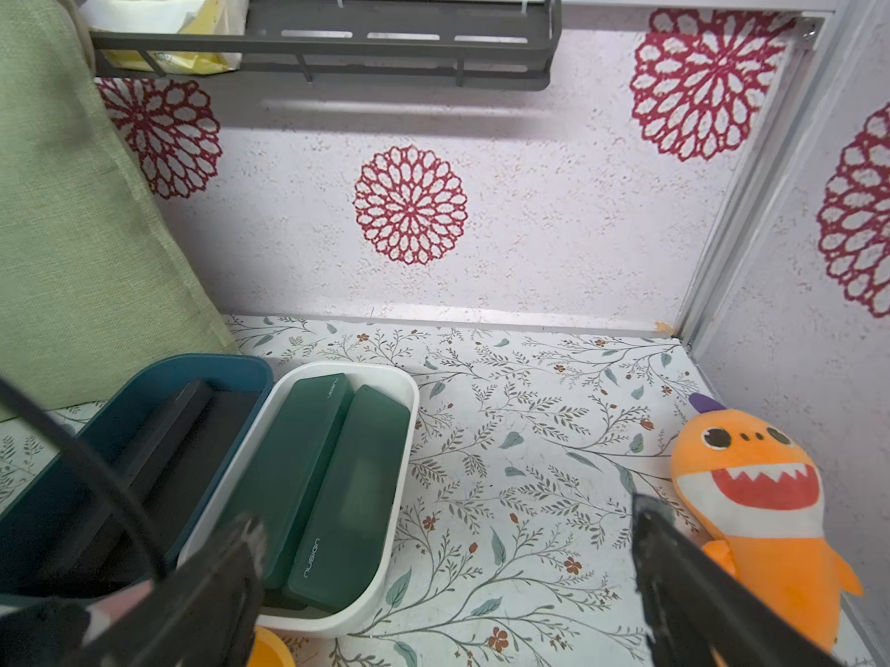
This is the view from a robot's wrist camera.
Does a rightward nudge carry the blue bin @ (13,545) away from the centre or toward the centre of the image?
toward the centre
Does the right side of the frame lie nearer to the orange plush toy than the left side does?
yes
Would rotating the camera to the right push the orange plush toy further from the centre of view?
no
